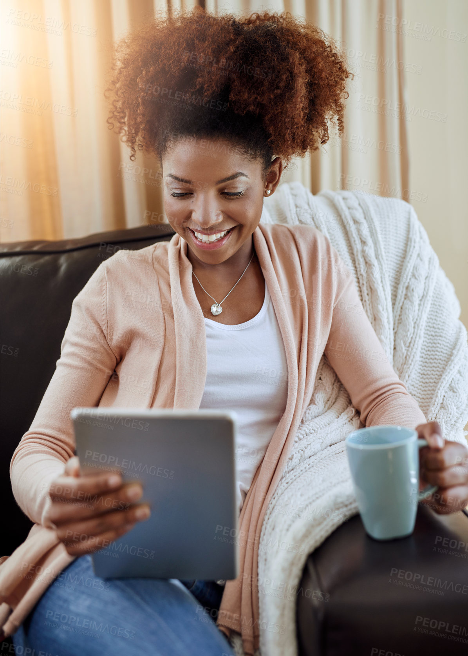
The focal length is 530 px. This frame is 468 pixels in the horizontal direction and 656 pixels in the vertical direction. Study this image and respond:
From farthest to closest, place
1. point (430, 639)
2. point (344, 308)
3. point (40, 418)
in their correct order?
point (344, 308) → point (40, 418) → point (430, 639)

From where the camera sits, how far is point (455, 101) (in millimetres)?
1601

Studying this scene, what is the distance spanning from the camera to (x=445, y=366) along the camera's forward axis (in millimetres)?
1071

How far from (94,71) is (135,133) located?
55cm

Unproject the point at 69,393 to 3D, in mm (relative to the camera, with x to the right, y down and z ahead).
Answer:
(-274, 108, 884)

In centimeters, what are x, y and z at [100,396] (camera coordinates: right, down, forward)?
(-24, 12, 95)

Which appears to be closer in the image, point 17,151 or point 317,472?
point 317,472

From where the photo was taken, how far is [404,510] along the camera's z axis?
66cm

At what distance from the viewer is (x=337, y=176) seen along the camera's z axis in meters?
1.61

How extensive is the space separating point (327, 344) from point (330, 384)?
8 centimetres

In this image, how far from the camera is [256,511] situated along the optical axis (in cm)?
86

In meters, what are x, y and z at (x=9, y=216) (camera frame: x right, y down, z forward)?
(-0.62, -0.30, 1.46)

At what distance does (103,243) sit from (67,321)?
0.21m

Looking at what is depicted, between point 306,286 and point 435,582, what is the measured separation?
569mm

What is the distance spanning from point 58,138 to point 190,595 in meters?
1.20

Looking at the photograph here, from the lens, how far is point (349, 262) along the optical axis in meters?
1.17

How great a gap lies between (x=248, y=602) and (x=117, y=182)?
1154 millimetres

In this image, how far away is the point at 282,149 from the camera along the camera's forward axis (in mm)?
986

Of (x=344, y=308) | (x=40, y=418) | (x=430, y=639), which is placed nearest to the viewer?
(x=430, y=639)

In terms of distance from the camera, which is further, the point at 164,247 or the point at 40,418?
the point at 164,247

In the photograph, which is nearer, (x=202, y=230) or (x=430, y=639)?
(x=430, y=639)

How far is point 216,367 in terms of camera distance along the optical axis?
3.06ft

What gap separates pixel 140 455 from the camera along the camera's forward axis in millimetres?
597
